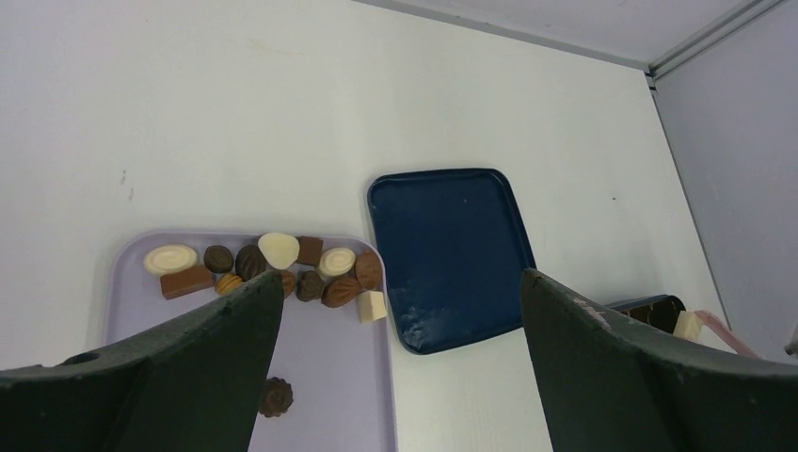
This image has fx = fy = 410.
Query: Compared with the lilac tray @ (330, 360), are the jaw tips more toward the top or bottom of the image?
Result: Top.
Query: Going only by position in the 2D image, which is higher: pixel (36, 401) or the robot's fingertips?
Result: The robot's fingertips.
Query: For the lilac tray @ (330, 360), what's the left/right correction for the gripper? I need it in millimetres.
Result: 63 mm left.
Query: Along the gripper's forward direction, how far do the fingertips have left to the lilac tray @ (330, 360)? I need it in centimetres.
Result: 5.6 cm.
